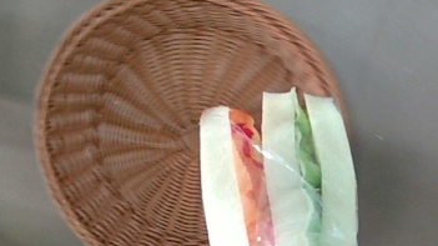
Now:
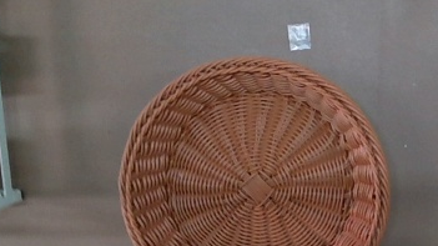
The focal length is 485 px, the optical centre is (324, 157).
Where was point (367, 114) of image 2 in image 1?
[346, 89]
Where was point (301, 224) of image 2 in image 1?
hidden
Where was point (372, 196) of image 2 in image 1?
hidden
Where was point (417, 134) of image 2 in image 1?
[396, 127]
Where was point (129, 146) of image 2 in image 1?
[56, 54]
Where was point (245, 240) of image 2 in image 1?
[172, 195]
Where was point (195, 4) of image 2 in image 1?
out of view
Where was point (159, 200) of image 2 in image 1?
[85, 124]
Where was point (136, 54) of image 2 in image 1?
out of view
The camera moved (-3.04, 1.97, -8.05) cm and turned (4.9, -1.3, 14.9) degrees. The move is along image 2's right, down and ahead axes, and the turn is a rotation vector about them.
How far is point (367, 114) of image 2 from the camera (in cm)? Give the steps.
In image 1: (346, 89)
Lens distortion: small
Corrected for the turn = (346, 89) rotated by (-4.9, 1.3, -14.9) degrees = (344, 126)
Shift in x = 344 - 367 = -23 px
Pixels from centre = 344 - 324 = 20 px
Depth = (focal length * move right - pixels from centre * move ahead) / shift = (485 * (-3.04) - 20 * (-8.05)) / (-23) = (-1474.4 - (-161)) / (-23) = -1313.4 / (-23) = 57.1 cm
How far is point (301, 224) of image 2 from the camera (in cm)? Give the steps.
In image 1: hidden, so can't triangulate
Estimated depth ≈ 57.0 cm
